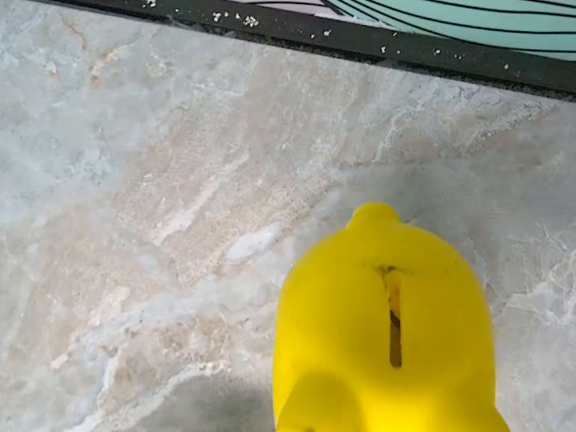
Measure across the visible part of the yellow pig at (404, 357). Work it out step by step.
Physical span ≈ 8.8 cm
Edge pixels: (272, 384), (493, 340)
Span in pixels = sqrt((493 - 272)^2 + (384 - 340)^2) = 225 px
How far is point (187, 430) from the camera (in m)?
0.252
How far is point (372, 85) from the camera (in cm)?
29.7
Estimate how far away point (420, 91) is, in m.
0.296
